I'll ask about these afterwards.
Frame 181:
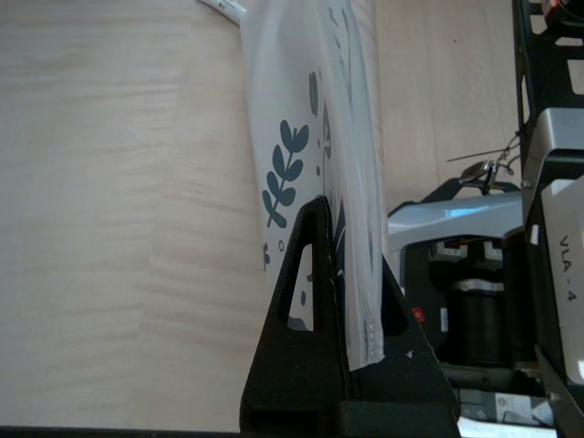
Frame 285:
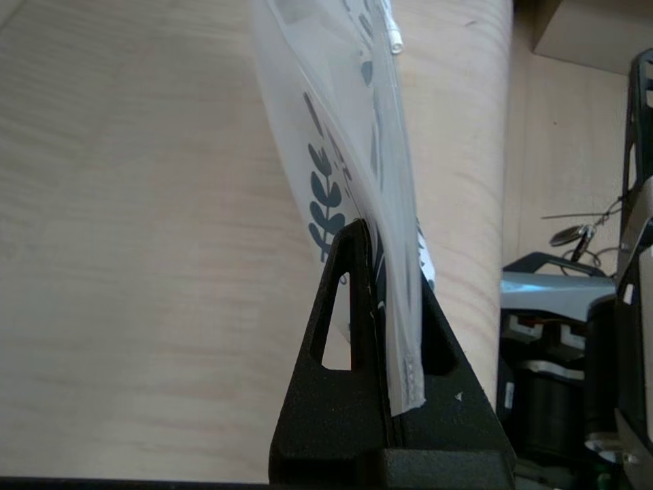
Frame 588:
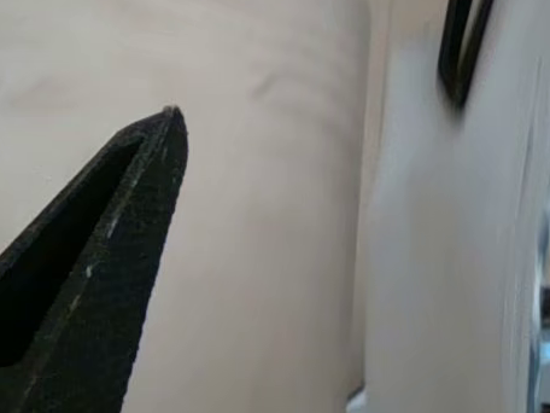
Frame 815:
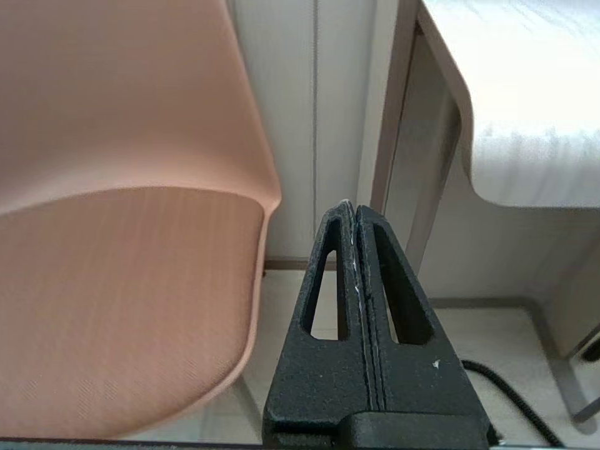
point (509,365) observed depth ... 0.95 m.
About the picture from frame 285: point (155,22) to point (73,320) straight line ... 0.22 m.
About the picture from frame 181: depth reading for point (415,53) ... 1.25 m.
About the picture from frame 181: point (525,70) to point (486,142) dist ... 0.76 m.
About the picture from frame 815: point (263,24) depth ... 0.62 m.
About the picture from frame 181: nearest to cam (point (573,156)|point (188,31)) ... Point (188,31).
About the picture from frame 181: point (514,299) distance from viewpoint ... 0.48 m.
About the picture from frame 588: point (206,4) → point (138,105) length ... 0.05 m.
